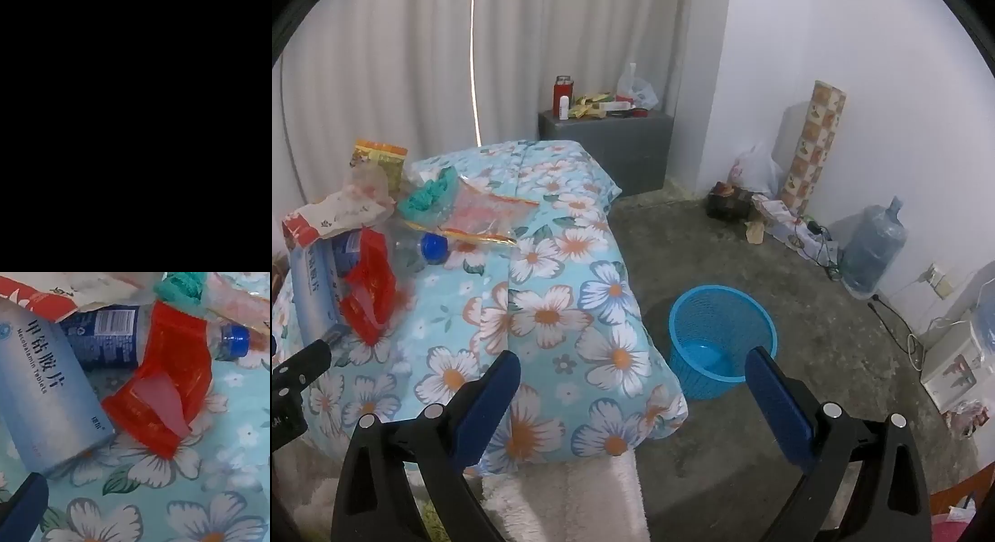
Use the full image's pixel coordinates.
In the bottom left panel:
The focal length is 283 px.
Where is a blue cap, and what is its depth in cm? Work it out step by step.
Position in the image: (231, 341)
Opposite edges: (220, 341), (249, 345)
Size in the image = √((249 - 220)² + (345 - 341)²) = 29 px
Real size ≈ 2.9 cm
Depth = focal length · real size / size in the image = 283 · 2.9 / 29 = 28.3 cm
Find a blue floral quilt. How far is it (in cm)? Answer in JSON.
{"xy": [205, 518], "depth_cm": 18.7}
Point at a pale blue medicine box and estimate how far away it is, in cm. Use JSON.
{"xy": [44, 385], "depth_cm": 20.1}
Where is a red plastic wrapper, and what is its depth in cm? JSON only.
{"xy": [164, 390], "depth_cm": 22.2}
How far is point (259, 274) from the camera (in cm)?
46.6
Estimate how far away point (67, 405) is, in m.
0.202
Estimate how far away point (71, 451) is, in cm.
19.6
